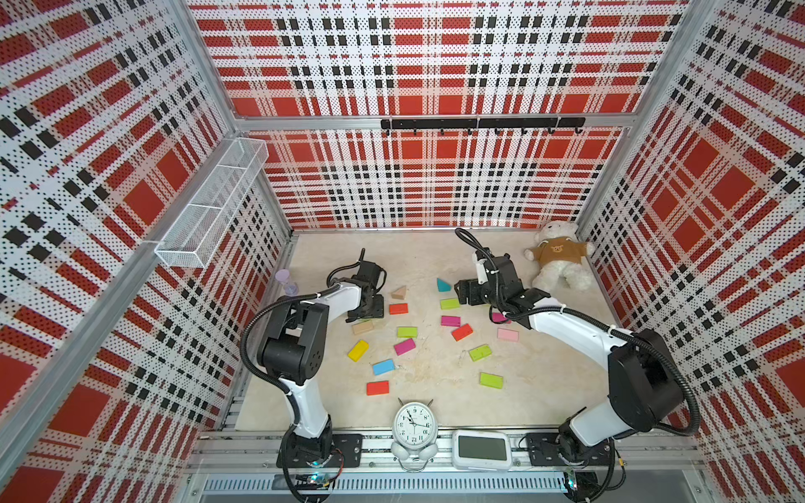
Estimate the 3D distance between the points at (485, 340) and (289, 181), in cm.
86.4
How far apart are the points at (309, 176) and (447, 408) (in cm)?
87.2
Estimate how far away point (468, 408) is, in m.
0.81
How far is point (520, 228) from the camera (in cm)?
127.3
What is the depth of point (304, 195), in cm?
115.2
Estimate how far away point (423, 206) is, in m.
1.22
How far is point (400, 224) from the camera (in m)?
1.29
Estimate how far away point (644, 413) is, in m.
0.44
